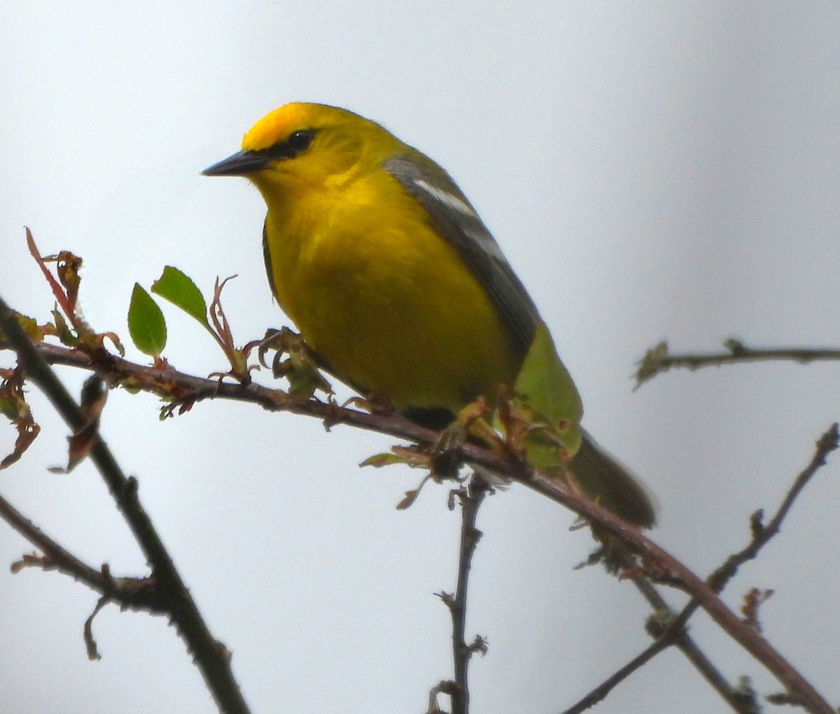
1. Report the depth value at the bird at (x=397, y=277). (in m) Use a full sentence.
The camera is separated from the bird at (x=397, y=277) by 0.267 metres.
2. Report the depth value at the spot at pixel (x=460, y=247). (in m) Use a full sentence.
The camera is separated from the spot at pixel (x=460, y=247) by 0.287 metres.
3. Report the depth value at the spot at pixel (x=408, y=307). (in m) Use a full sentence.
The camera is separated from the spot at pixel (x=408, y=307) by 0.266 metres.
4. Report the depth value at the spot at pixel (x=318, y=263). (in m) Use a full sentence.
The camera is separated from the spot at pixel (x=318, y=263) by 0.269 metres.
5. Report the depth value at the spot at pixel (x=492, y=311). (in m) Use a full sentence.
The camera is separated from the spot at pixel (x=492, y=311) by 0.284 metres.
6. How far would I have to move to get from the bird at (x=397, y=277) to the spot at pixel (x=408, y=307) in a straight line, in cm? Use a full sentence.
Going straight from the bird at (x=397, y=277) to the spot at pixel (x=408, y=307) covers 0.5 centimetres.
